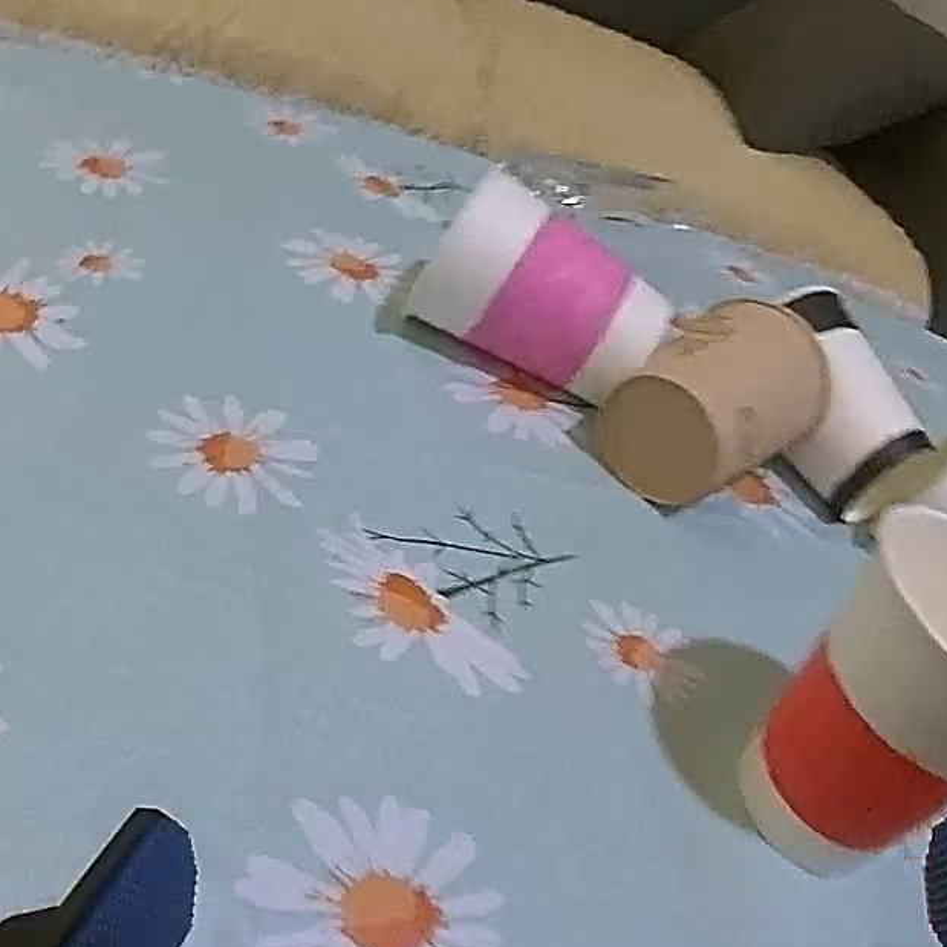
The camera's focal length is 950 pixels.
required jaw opening for the brown cup seen at column 735, row 380: 6.0cm
the daisy-print cloth camera depth: 23.7cm
